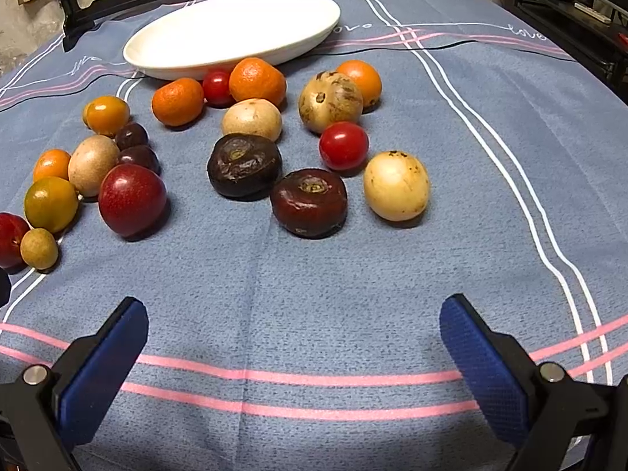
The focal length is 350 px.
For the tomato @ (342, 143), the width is 1.2 inches.
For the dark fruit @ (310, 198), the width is 1.6 inches.
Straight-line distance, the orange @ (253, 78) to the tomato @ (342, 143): 3.7 inches.
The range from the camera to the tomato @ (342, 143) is 8.1 inches.
